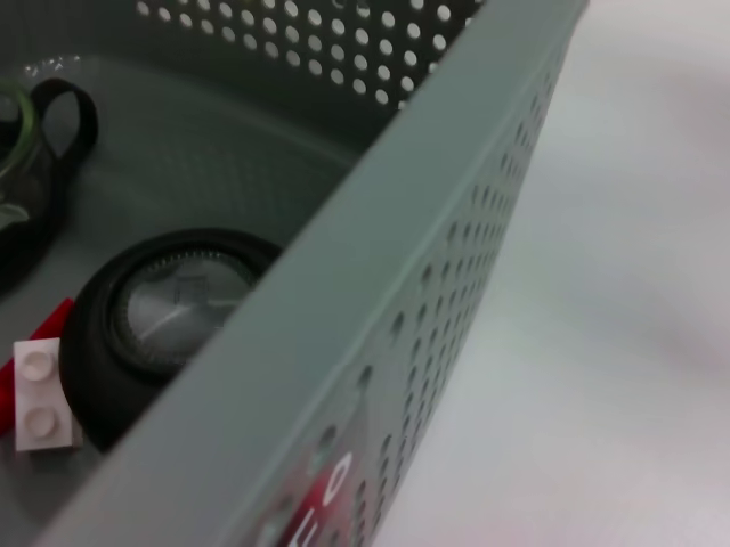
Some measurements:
The camera is separated from the dark looped handle at (63,114) by 11 in.
From the spot at pixel (167,266) to the spot at pixel (411,220) it is 6 in.
From where the picture was taken, the spot at pixel (618,67) is about 13 in away.
The distance from the camera to the spot at pixel (65,32) is 12 in.
Seen from the camera, the spot at pixel (169,336) lies at a depth of 7 in.
The range from the camera to the spot at pixel (80,143) is 11 in.
The spot at pixel (80,143) lies at a distance from the spot at pixel (169,336) of about 5 in.
The picture puts the spot at pixel (280,133) at a depth of 11 in.
